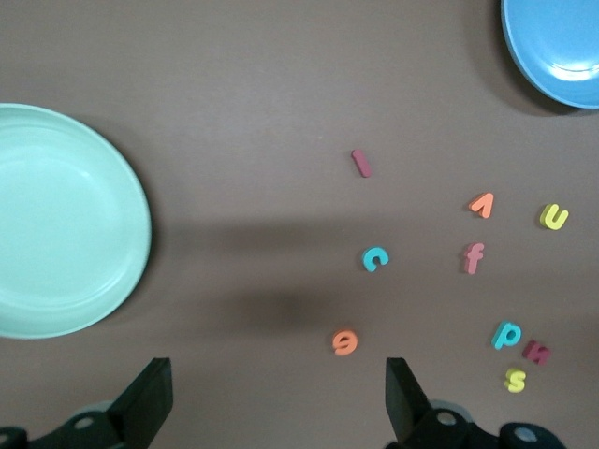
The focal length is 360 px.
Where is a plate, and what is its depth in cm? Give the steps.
Pixel: (76, 229)
Opposite edges: (75, 121), (75, 330)
Span in pixels = 330 - 121 = 209 px
True span ≈ 18.0 cm
Distance from the camera = focal length · true span / span in pixels = 360 · 18.0 / 209 = 31.0 cm
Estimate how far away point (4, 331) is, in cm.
31.0
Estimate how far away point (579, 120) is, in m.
0.374
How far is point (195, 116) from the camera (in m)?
0.327
